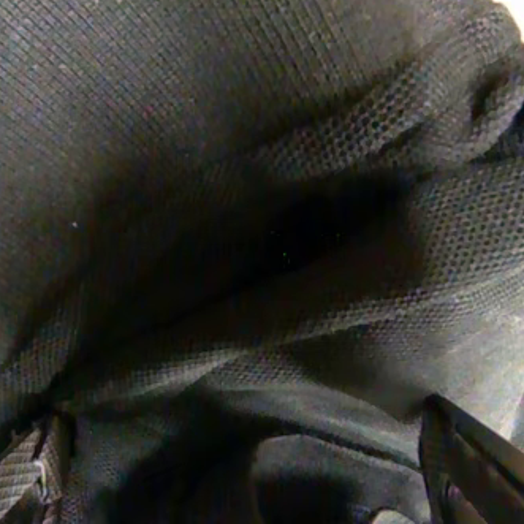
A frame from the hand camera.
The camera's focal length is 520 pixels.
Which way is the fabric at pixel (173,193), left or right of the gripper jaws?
left

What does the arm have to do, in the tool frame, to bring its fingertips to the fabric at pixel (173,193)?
left by 1.1 cm; up by 4.1 cm; forward by 1.0 cm

